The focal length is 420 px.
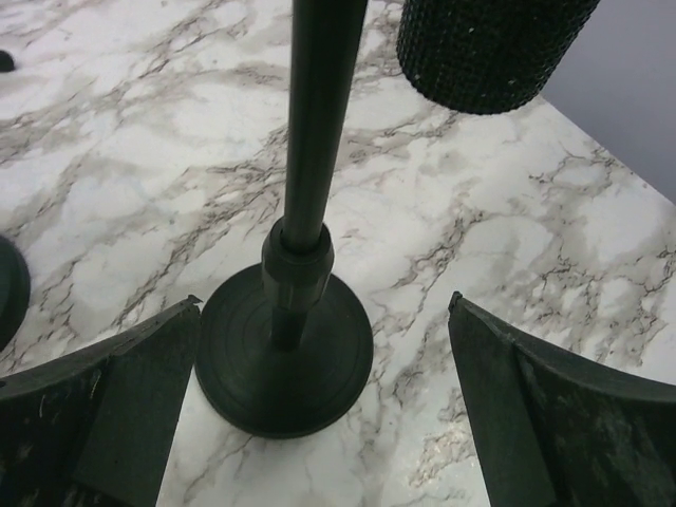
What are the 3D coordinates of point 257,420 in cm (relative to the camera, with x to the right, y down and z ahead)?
(-4.8, 9.4, 23.6)

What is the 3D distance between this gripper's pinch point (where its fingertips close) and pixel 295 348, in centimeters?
10.1

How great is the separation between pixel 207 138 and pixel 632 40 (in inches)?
14.45

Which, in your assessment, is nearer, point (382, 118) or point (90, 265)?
point (90, 265)

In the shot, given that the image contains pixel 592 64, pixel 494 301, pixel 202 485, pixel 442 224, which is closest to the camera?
pixel 202 485

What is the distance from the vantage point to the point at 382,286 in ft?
0.948

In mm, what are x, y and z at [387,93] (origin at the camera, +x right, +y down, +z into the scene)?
(41, -144, 367)

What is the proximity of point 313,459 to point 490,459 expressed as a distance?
5.98 inches

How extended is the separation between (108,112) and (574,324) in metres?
0.384

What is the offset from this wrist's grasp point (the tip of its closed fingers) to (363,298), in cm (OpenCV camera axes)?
(2.2, 0.9, 13.5)

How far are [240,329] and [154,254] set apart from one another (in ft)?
0.268

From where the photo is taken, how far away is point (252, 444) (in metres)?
0.237

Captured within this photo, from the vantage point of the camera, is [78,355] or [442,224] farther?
[442,224]

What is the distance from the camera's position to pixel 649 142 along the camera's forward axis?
38.7cm

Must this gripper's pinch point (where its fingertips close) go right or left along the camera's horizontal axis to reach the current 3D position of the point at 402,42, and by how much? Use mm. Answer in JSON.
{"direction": "right", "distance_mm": 20}

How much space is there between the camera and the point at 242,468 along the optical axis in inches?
9.09

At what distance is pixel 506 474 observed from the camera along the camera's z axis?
0.101 metres

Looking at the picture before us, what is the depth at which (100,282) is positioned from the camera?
26.2 cm

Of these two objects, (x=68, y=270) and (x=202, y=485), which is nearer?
(x=202, y=485)

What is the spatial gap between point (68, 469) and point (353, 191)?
0.264 m

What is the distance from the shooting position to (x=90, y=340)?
9.71 inches

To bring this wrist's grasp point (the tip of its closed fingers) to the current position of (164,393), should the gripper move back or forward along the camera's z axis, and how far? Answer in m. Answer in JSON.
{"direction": "back", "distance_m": 0.030}

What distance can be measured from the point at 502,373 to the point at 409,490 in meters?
0.173

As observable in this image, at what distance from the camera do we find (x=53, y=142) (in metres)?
0.298

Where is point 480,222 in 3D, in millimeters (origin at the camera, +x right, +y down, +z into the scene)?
(109, -26, 324)

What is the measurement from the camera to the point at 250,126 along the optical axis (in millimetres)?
330

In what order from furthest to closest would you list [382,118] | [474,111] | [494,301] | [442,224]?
[382,118], [442,224], [494,301], [474,111]
